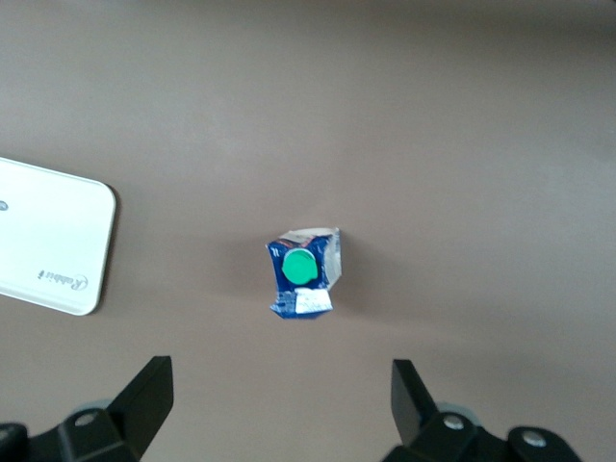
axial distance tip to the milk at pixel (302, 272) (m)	0.195
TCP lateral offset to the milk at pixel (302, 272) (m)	0.005 right
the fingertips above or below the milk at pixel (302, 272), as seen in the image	below
